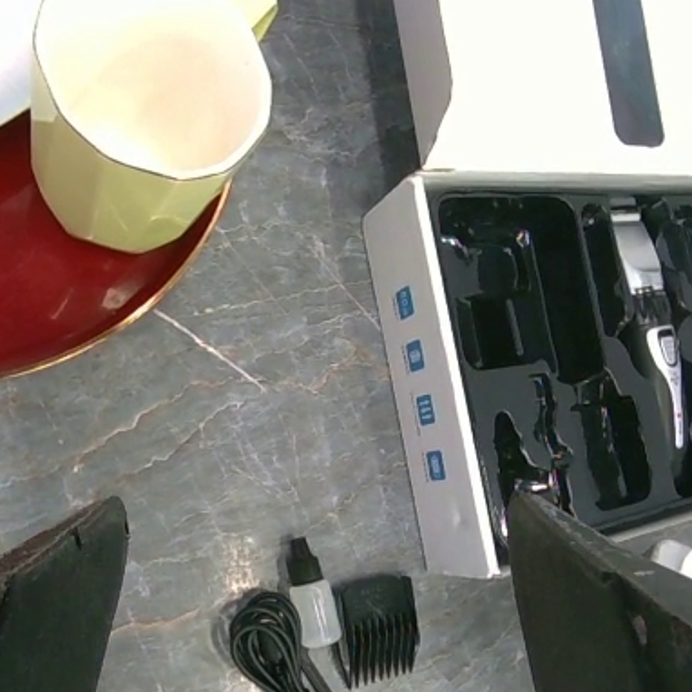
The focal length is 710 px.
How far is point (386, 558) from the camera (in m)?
0.39
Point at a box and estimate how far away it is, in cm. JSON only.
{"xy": [613, 95], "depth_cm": 42.1}
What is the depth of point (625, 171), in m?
0.42
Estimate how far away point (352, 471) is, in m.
0.39
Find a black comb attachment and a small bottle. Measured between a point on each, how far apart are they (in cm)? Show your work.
Black comb attachment: pixel (375, 647), depth ≈ 37.1 cm
Small bottle: pixel (310, 593), depth ≈ 35.2 cm
Difference in the image plane ≈ 4.7 cm
Depth difference = 37.1 - 35.2 = 1.9 cm
Total distance = sqrt(difference in the image plane^2 + depth difference^2) = sqrt(4.7^2 + 1.9^2) = 5.1 cm
